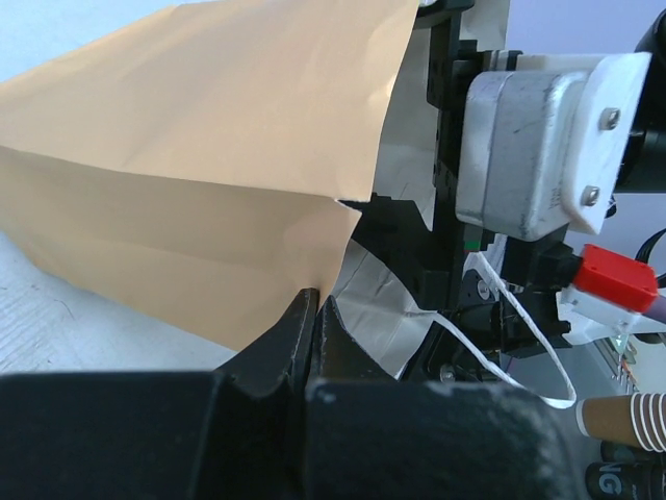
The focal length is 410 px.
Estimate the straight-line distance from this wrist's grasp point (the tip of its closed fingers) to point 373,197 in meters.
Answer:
0.115

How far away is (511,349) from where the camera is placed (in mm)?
476

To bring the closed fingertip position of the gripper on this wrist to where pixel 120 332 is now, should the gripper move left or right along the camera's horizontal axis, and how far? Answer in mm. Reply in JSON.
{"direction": "left", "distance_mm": 158}

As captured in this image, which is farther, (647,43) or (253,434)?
(647,43)

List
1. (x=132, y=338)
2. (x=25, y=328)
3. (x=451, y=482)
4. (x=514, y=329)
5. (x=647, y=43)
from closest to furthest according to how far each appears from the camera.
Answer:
(x=451, y=482)
(x=647, y=43)
(x=25, y=328)
(x=132, y=338)
(x=514, y=329)

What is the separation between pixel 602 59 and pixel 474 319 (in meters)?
0.462

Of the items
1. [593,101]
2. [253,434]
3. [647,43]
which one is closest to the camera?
[253,434]

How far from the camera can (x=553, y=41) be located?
560 mm

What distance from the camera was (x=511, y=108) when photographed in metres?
0.101

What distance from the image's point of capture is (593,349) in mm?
822

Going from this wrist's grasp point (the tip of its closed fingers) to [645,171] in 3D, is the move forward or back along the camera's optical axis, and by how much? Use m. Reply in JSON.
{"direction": "forward", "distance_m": 0.026}

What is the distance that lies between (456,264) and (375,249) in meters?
0.052

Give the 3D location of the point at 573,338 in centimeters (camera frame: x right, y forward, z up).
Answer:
(25.8, 43.0, -8.8)

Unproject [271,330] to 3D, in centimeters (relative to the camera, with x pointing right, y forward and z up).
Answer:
(-1.5, 10.4, -1.9)

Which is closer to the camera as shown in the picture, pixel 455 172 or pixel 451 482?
pixel 451 482

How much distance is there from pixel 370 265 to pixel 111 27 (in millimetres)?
333

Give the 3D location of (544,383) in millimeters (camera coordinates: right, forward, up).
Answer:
(357, 676, -215)

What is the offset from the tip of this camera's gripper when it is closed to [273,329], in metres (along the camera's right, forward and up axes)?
(-0.010, -0.045, -0.002)

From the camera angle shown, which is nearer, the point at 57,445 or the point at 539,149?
the point at 57,445

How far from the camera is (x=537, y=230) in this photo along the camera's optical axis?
4.09 inches

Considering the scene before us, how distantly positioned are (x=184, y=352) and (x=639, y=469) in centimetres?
75.5

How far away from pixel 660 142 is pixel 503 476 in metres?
0.193

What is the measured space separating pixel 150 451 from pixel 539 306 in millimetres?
489

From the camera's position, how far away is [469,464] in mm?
29

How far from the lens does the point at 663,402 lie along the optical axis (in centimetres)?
61.7

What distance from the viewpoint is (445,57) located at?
0.588 ft

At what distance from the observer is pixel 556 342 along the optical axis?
445 millimetres
